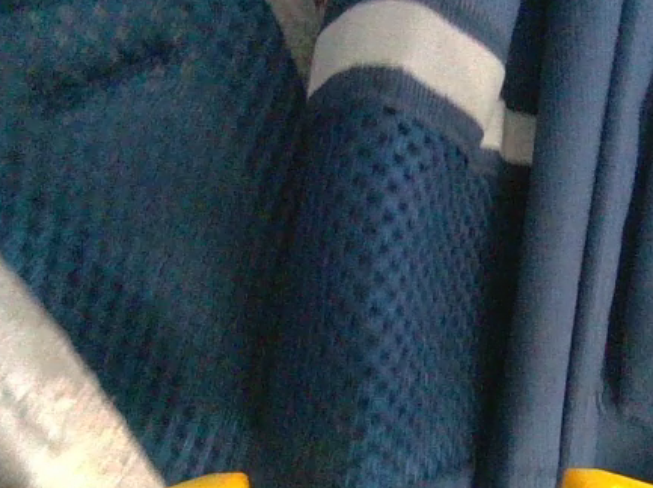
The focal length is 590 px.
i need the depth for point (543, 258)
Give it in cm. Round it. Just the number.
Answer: 10
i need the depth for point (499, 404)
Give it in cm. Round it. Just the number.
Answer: 11
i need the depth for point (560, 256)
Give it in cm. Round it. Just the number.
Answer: 10
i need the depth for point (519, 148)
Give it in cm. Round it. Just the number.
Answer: 11
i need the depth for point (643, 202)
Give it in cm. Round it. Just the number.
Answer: 11
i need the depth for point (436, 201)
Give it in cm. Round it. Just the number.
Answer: 9
